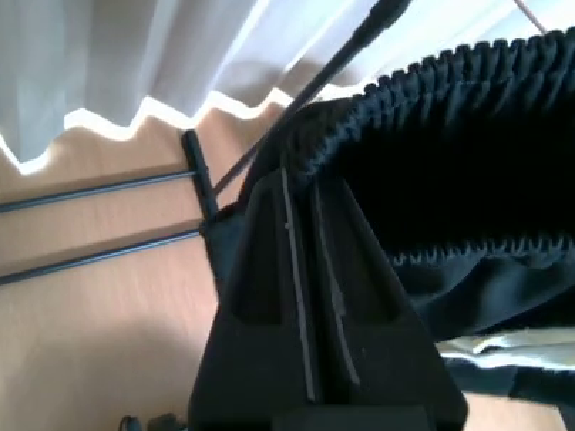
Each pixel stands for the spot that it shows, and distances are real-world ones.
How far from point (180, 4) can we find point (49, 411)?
920 millimetres

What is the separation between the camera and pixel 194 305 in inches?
49.26

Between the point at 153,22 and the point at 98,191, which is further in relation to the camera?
the point at 98,191

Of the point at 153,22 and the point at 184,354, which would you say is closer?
the point at 153,22

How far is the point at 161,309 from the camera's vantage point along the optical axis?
3.965 feet

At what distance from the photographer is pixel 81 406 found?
3.428ft

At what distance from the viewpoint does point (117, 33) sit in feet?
2.922

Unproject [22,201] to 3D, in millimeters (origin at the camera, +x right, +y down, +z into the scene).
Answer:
(-673, -36, 1128)

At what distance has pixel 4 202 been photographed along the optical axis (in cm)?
112.1

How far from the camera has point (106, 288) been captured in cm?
116.6

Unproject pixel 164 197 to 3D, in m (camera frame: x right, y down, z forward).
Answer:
(-0.360, -0.054, 1.325)

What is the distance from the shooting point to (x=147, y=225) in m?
1.272

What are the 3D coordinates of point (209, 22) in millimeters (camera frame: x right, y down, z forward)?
(-161, -399, 933)

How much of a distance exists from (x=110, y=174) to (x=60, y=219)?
0.187 metres

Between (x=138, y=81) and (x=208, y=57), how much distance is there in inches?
6.98

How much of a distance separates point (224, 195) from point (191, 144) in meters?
0.184

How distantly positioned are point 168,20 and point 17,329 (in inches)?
30.65

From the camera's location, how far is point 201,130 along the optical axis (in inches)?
55.65

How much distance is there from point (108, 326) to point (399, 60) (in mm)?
1028

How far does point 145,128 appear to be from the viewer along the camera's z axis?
135.7 cm
